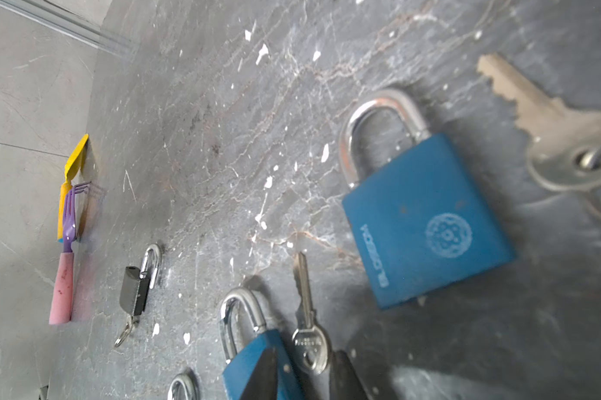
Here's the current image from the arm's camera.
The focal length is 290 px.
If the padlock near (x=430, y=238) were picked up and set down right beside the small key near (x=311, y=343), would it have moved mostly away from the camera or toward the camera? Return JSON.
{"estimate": "away from the camera"}
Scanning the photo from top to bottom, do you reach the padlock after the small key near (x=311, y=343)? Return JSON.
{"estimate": "no"}
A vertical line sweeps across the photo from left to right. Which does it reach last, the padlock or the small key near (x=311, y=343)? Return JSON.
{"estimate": "the padlock"}
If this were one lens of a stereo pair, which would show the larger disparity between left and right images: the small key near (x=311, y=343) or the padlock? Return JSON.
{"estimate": "the padlock"}
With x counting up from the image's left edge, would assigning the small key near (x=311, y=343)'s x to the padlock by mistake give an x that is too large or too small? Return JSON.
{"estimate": "too small"}
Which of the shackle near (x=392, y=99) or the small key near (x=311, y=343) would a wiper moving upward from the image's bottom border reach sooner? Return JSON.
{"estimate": "the small key"}
